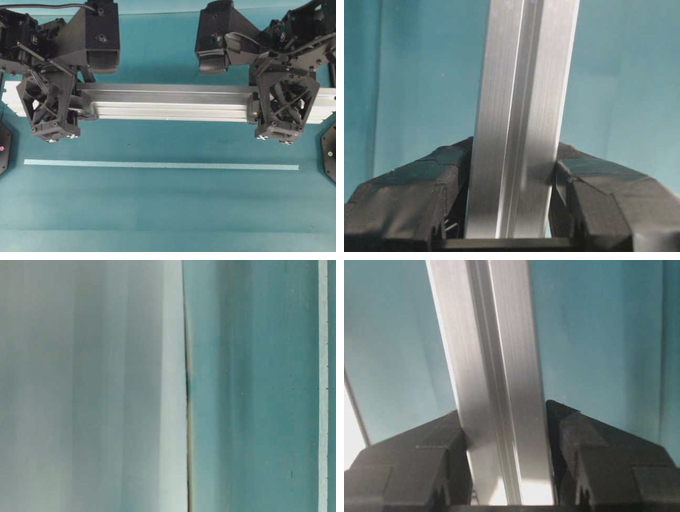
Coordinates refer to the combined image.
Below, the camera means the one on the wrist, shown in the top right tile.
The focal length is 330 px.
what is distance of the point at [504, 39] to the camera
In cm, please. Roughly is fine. 11
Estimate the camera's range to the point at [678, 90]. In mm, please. 447
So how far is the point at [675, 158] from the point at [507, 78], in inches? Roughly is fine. 17
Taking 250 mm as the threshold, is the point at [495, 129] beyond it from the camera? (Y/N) N.
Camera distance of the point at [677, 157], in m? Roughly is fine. 0.46
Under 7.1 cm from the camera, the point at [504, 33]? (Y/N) N.
